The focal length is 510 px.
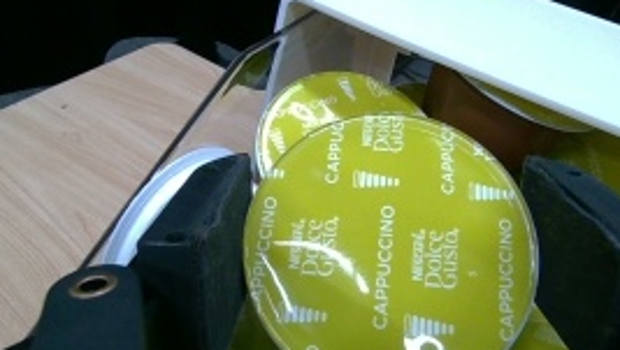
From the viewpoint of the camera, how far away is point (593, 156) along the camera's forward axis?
5.66 inches

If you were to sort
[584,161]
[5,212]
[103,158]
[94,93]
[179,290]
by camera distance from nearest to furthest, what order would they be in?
[179,290], [584,161], [5,212], [103,158], [94,93]

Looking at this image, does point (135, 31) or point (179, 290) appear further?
point (135, 31)

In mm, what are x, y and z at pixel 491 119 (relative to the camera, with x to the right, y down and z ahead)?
(48, -15, 130)

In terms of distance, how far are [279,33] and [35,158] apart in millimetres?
366

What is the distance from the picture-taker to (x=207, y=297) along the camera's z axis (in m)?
0.073

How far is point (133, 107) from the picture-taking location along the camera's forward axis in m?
0.496

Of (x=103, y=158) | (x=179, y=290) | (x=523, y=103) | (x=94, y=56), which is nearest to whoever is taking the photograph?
(x=179, y=290)

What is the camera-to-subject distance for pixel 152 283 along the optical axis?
71 millimetres

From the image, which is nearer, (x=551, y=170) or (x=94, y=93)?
(x=551, y=170)

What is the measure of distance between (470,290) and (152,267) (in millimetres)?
49

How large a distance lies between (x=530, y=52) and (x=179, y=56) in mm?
496

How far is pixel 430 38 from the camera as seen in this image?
129mm

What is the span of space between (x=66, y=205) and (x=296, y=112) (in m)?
0.323

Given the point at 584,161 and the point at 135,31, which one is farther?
the point at 135,31

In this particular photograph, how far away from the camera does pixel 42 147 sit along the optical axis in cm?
44.3

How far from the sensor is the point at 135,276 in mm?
70

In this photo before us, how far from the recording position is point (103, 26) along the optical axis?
4.477 ft

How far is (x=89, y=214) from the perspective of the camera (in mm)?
394

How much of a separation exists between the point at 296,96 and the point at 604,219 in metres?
0.088

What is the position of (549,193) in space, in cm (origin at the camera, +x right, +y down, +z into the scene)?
(4.2, 0.3, 8.6)

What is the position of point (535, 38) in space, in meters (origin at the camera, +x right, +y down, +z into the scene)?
(0.064, -0.039, 0.138)

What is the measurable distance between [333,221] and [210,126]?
0.046m
